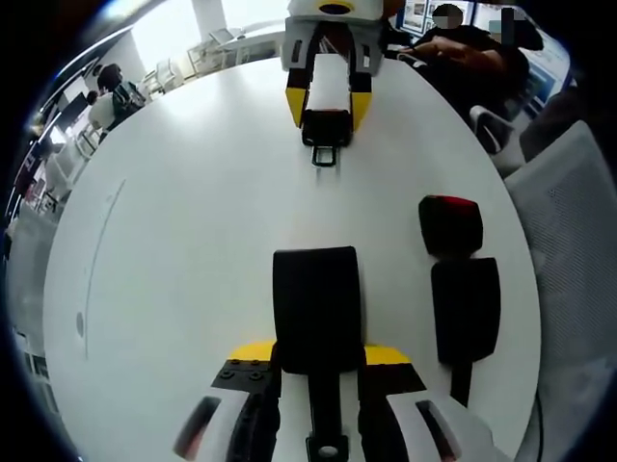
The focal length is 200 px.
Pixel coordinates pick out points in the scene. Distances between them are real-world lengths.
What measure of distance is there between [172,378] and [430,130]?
0.370 metres

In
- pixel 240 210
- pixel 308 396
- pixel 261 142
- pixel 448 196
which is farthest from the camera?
pixel 261 142

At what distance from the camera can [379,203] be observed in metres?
0.156

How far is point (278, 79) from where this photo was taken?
0.256 meters

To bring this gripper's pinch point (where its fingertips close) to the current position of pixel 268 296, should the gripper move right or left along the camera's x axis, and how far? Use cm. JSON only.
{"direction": "left", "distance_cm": 3.5}

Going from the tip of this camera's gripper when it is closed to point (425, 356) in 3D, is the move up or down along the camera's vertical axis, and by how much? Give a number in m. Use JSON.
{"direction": "down", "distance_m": 0.020}

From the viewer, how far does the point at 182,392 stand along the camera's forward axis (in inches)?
3.99

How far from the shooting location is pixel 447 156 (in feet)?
0.588

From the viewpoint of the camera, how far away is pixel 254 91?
240mm

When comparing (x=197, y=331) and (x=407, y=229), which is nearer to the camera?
(x=197, y=331)

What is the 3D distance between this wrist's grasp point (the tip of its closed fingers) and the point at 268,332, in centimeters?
3.5

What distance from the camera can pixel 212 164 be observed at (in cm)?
18.0

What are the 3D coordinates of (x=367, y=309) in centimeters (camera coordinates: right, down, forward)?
(3.4, 4.3, 12.6)

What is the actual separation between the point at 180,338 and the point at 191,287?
0.138 feet

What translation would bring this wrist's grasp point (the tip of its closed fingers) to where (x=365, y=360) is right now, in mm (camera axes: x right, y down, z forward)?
(19, -5, -34)

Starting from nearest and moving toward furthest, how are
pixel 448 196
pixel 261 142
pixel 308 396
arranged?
pixel 308 396 < pixel 448 196 < pixel 261 142

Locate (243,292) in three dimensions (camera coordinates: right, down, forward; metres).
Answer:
(-0.050, 0.033, 0.132)

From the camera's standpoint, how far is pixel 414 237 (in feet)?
0.473

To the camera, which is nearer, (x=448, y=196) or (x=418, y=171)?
(x=448, y=196)

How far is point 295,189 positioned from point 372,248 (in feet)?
0.255

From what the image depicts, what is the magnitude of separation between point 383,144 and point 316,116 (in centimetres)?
7.3

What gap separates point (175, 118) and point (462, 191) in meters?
0.421

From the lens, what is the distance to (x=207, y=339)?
119mm

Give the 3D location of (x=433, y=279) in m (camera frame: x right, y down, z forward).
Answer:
(0.083, 0.025, 0.127)

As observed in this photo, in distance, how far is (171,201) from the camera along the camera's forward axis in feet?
0.541

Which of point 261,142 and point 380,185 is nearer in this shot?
point 380,185

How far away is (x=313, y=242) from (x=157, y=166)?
0.230m
